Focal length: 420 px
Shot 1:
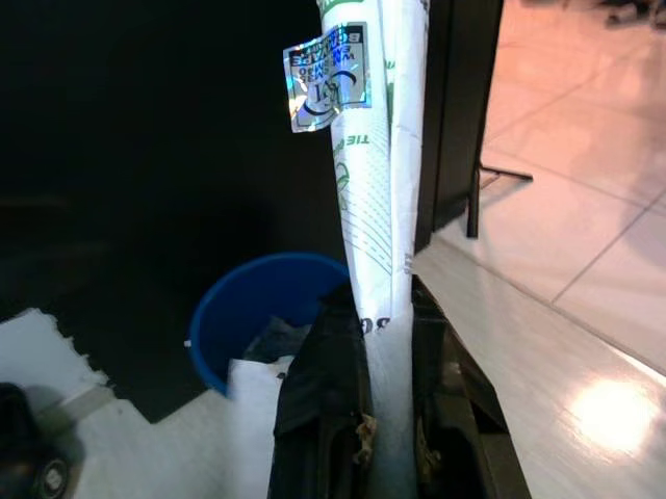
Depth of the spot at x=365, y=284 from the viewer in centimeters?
Around 8.1 centimetres.
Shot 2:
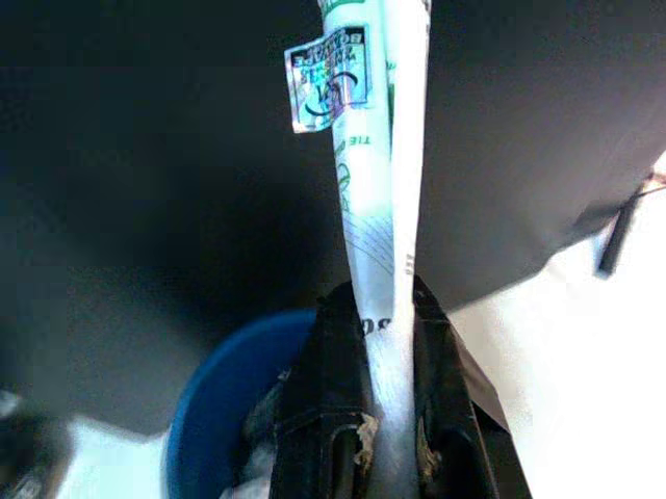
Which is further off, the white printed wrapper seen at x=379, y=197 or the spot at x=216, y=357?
The spot at x=216, y=357.
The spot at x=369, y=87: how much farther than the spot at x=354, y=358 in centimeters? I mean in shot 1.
Around 2.2 centimetres.
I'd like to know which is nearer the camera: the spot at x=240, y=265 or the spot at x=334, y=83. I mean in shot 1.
The spot at x=334, y=83.
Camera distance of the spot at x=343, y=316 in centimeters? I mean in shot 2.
Around 8.0 centimetres.
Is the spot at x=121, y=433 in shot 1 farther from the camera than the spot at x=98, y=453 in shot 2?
Yep.
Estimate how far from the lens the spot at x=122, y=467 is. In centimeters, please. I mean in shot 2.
Around 63.9 centimetres.
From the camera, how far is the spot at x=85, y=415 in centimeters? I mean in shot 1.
Around 84.3 centimetres.
